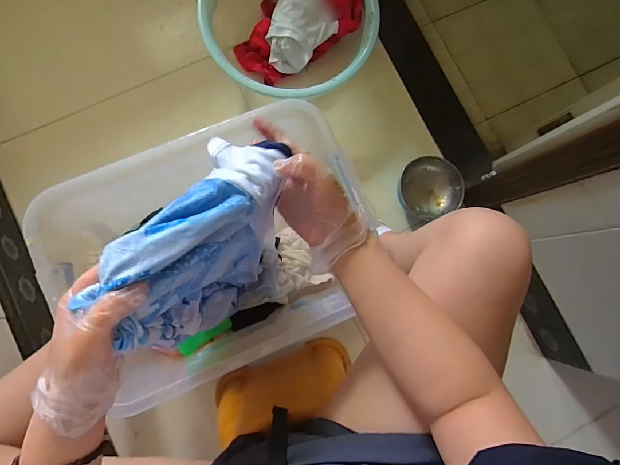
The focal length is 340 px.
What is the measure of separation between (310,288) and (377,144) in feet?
1.345

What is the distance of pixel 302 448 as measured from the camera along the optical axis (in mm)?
400

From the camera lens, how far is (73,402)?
0.264 m

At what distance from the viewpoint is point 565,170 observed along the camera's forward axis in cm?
55.1

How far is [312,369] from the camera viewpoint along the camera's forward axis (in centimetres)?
68.3

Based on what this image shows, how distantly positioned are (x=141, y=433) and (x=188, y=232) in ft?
2.206

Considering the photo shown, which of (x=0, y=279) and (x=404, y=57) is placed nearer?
(x=0, y=279)

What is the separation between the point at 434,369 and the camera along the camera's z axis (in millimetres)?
310

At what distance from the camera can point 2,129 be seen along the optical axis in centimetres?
91.9

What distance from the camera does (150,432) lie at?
736mm

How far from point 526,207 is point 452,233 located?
37.2 centimetres

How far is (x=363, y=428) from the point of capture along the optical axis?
40.5 cm

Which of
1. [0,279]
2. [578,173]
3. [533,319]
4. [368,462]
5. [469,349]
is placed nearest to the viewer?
[469,349]

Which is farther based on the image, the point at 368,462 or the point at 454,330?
the point at 368,462

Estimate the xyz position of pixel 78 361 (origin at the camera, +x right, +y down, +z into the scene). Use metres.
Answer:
(-0.177, 0.099, 0.263)

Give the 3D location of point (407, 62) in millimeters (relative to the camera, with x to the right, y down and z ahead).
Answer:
(261, -458, 923)

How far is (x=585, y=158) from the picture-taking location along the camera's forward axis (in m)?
0.516

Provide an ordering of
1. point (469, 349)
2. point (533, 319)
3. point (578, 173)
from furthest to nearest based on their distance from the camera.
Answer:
point (533, 319), point (578, 173), point (469, 349)

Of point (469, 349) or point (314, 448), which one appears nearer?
point (469, 349)

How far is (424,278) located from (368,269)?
0.330 ft

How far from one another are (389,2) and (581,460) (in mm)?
960

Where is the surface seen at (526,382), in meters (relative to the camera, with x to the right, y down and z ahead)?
(0.568, 0.395, 0.902)

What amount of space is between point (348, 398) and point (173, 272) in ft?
0.889
